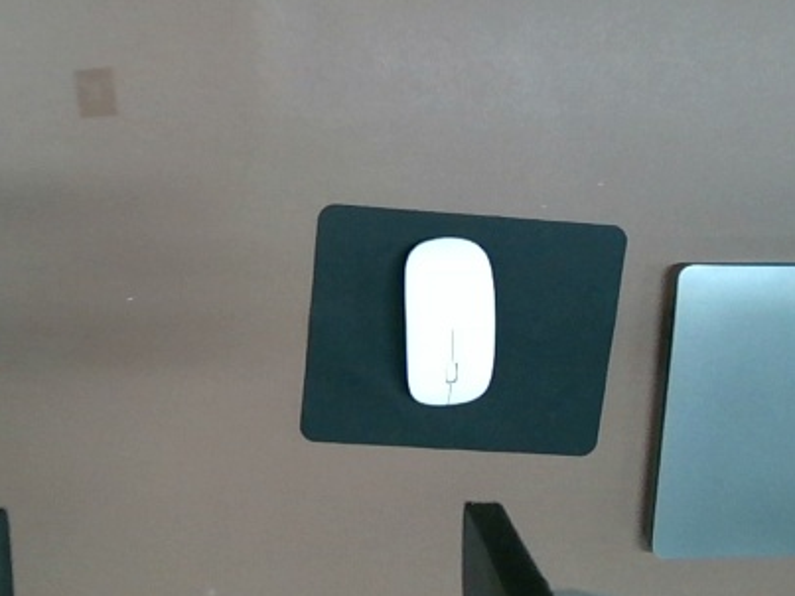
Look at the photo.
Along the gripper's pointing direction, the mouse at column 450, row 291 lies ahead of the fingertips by 33 centimetres.
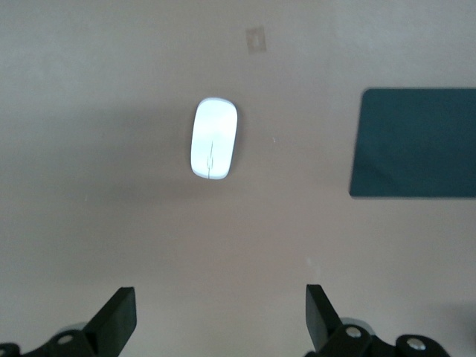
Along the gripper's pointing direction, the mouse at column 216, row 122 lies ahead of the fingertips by 25 centimetres.
